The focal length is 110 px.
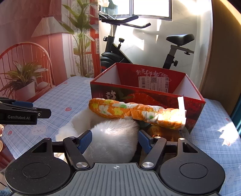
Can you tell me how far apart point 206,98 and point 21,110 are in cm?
77.8

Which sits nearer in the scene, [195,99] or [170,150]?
[170,150]

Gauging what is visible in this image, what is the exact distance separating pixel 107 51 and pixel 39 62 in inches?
27.24

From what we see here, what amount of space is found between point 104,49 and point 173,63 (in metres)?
0.715

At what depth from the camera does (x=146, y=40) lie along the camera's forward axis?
103.8 centimetres

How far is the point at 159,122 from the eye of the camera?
0.172 metres

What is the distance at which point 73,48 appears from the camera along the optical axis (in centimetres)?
70.6

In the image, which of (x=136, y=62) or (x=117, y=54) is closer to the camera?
(x=117, y=54)

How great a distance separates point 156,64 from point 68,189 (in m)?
1.282

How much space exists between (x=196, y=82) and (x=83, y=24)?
3.206 feet

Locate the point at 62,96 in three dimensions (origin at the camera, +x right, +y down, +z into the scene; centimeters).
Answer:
(-24.3, -4.0, 47.6)

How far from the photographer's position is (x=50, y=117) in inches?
14.25

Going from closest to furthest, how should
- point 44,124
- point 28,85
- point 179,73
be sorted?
1. point 44,124
2. point 179,73
3. point 28,85

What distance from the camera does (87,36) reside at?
0.765 meters

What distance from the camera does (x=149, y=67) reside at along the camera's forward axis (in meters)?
0.420

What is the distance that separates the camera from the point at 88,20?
27.36 inches

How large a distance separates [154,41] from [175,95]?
1055mm

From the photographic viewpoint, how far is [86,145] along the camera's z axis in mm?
106

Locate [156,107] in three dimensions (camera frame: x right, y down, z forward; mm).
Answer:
(68, 4, 177)

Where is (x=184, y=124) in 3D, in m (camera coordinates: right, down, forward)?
(0.107, 0.030, 0.149)

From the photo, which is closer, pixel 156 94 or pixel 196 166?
pixel 196 166

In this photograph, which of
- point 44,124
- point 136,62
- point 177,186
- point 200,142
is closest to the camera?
point 177,186

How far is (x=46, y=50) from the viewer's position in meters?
0.529
